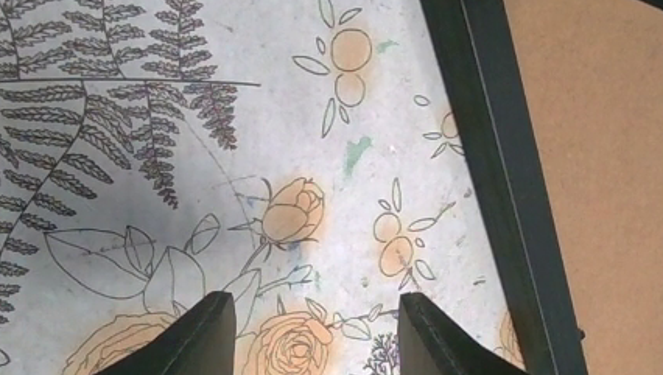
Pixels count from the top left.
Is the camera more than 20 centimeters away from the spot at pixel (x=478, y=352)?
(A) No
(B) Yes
A
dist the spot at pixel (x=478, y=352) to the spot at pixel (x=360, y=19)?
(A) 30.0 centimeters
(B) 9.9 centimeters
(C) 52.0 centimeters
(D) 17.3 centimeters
B
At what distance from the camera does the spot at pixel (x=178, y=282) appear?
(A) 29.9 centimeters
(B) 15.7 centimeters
B
